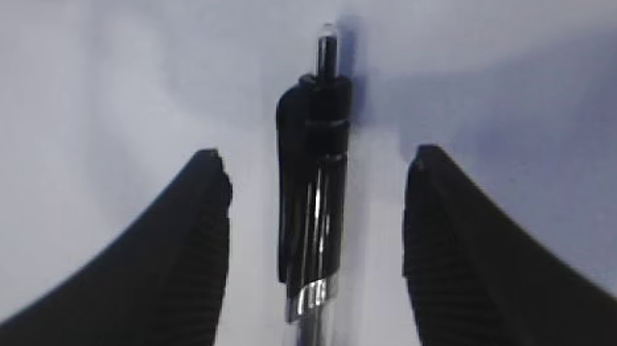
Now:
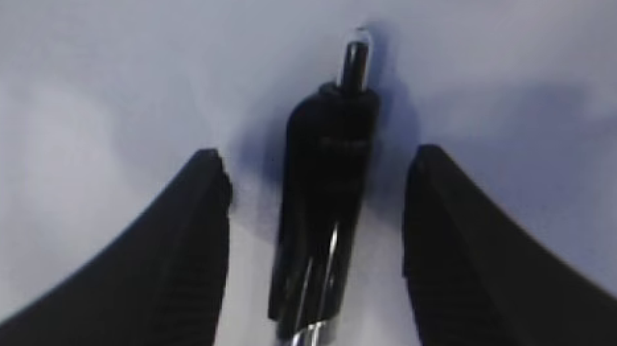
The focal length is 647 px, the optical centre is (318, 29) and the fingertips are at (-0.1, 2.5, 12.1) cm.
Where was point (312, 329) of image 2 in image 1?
[314, 286]
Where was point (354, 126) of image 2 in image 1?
[332, 108]
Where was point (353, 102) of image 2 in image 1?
[329, 88]
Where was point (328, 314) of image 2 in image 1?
[327, 273]
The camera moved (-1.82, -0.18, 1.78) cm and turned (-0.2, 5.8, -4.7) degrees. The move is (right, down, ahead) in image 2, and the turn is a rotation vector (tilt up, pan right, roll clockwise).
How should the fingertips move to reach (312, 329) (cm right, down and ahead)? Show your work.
Match in image 1: (314, 286)
Lens distortion: small
Corrected for the turn = (314, 286) rotated by (0.2, -5.8, 4.7) degrees = (227, 281)
Parallax in x = 227 - 312 = -85 px
Pixels from centre = 227 - 318 = -91 px
Depth = (focal length * move right - pixels from centre * move ahead) / parallax = (647 * (-1.82) - (-91) * 1.78) / (-85) = (-1177.54 - (-161.98)) / (-85) = -1015.56 / (-85) = 11.9 cm
Right of the camera = (x - centre x) * depth / focal length = (312 - 318) * 11.9 / 647 = -0.1 cm
Down from the camera = (y - centre y) * depth / focal length = (329 - 29) * 11.9 / 647 = 5.5 cm
From the fingertips = (right, down, depth) - fingertips = (-0.1, 5.5, 11.9) - (-0.1, 2.5, 12.1) = (0.0, 3.0, -0.2) cm
Between the fingers? no
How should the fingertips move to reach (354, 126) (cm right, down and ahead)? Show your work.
Match in image 1: (332, 108)
Lens distortion: small
Corrected for the turn = (332, 108) rotated by (0.2, -5.8, 4.7) degrees = (260, 104)
Parallax in x = 260 - 354 = -94 px
Pixels from centre = 260 - 318 = -58 px
Depth = (focal length * move right - pixels from centre * move ahead) / parallax = (647 * (-1.82) - (-58) * 1.78) / (-94) = (-1177.54 - (-103.24)) / (-94) = -1074.3 / (-94) = 11.4 cm
Right of the camera = (x - centre x) * depth / focal length = (354 - 318) * 11.4 / 647 = 0.6 cm
Down from the camera = (y - centre y) * depth / focal length = (126 - 29) * 11.4 / 647 = 1.7 cm
From the fingertips = (right, down, depth) - fingertips = (0.6, 1.7, 11.4) - (-0.1, 2.5, 12.1) = (0.7, -0.8, -0.7) cm
Between the fingers? maybe
